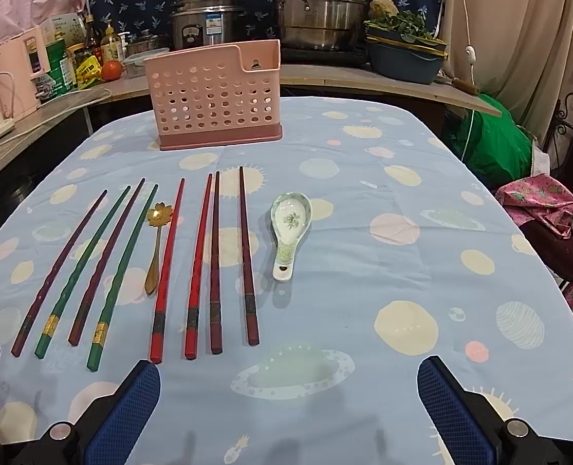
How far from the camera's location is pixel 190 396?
168 millimetres

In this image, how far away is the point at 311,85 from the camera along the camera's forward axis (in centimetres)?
70.0

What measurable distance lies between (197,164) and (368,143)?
242mm

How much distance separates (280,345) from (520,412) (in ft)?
0.58

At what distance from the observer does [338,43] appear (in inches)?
32.69

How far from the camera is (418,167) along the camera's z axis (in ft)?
1.29

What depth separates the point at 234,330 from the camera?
20.7 centimetres

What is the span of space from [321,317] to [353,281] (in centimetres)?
4.3

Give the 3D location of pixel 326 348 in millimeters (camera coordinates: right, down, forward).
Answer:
(26, 75, 196)

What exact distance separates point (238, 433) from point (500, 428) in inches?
5.49

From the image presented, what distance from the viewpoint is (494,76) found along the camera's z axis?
1.00 meters

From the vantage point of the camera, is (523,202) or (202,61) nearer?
(202,61)

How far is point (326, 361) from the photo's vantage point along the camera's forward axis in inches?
7.42

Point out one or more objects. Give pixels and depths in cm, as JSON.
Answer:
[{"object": "pink perforated utensil holder", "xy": [217, 94], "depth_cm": 40.1}, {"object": "gold spoon", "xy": [155, 248], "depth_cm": 27.7}, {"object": "white ceramic spoon", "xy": [289, 233], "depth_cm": 27.9}]

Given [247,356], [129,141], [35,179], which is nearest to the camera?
[247,356]

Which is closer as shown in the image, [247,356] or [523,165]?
[247,356]

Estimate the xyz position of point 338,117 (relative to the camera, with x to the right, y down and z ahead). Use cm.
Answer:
(9.2, -21.0, 54.4)

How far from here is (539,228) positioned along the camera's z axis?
0.77 metres
